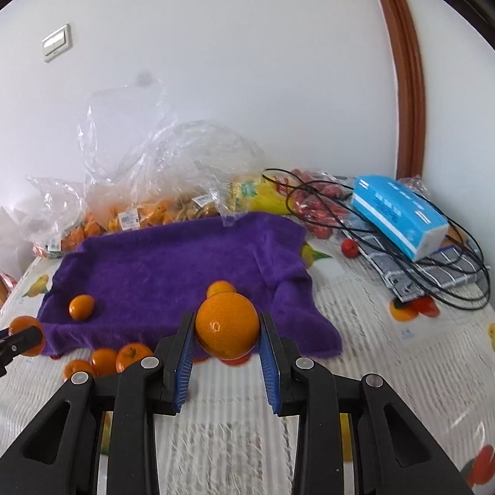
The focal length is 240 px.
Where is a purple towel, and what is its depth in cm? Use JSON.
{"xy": [145, 277], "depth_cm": 32.7}
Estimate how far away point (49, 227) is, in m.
0.375
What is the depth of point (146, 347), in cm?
20.5
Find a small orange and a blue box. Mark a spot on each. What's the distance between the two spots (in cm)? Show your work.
Small orange: at (227, 325), depth ≈ 9.9 cm
Blue box: at (407, 221), depth ≈ 24.0 cm
Difference across the image ≈ 25.2 cm
Depth difference = 24.0 − 9.9 = 14.1 cm
Straight-line distance = √(difference across the image² + depth difference²) = √(25.2² + 14.1²) = 28.9 cm
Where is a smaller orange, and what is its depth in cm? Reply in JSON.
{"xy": [134, 351], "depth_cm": 19.5}
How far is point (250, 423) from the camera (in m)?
0.162
